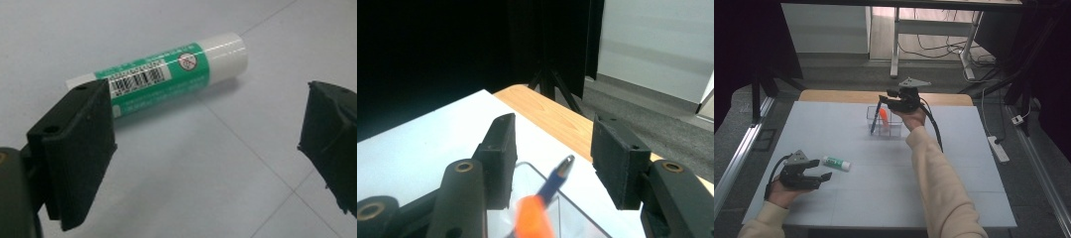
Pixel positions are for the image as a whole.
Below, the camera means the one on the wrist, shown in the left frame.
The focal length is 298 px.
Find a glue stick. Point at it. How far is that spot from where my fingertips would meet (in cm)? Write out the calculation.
Where the fingertips would meet: pixel (201, 115), depth ~ 10.8 cm
Glue stick: pixel (172, 73), depth ~ 15.1 cm
Ahead = object depth - fingertip depth = 15.1 - 10.8 = 4.3 cm
Right of the fingertips ~ -1.3 cm
Down from the fingertips ~ -2.3 cm
Straight-line distance = sqrt(ahead**2 + right**2 + down**2) = sqrt(4.3**2 + (-1.3)**2 + (-2.3)**2) = 5.0 cm
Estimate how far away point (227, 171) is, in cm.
15.3
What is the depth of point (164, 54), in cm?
15.4
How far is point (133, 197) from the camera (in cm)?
14.0
